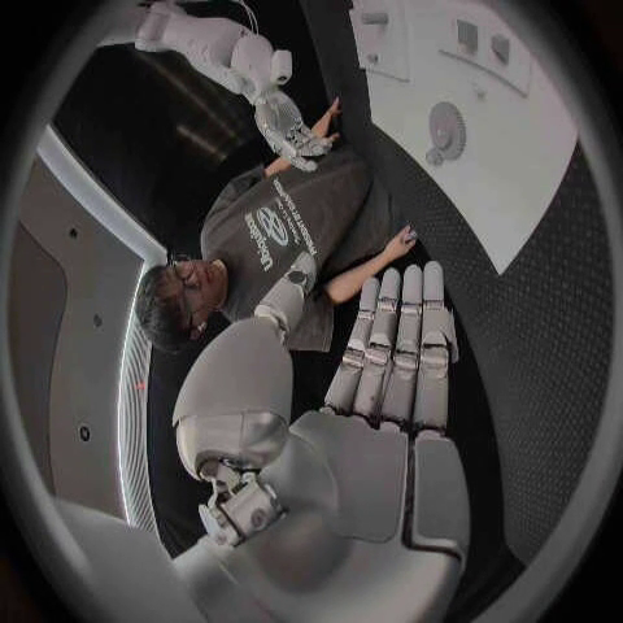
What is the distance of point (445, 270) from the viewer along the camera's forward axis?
27.9cm

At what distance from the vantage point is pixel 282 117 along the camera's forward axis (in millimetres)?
339

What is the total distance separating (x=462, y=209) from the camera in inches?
7.00

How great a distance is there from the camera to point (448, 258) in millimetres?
258

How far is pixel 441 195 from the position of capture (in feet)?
0.695

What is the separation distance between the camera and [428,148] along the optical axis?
19.0 cm

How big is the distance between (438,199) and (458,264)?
0.093 m

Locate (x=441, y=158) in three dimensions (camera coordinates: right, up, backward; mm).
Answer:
(172, 164, -165)

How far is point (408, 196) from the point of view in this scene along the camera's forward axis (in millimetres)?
320

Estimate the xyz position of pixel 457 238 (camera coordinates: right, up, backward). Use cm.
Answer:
(22.6, 9.3, -21.4)

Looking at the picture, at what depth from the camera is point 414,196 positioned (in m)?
0.295

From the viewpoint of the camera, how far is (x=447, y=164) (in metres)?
0.170

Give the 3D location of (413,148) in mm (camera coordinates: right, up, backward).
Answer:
(172, 226, -227)
